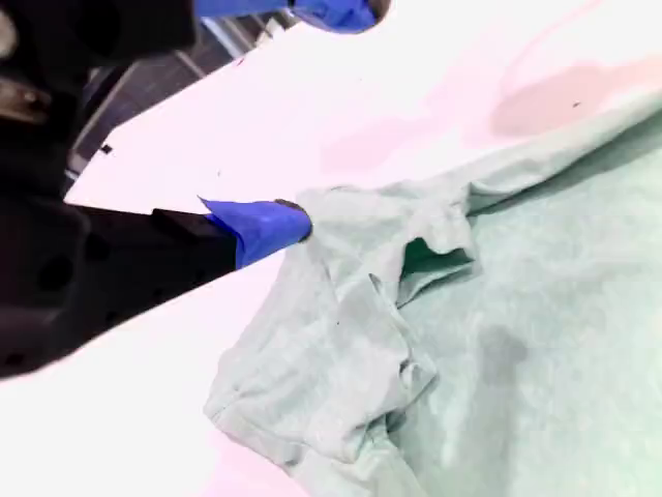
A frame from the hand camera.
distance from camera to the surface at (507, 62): 238 millimetres
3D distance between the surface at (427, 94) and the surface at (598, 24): 92 millimetres
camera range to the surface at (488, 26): 265 millimetres
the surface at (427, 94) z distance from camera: 271 millimetres
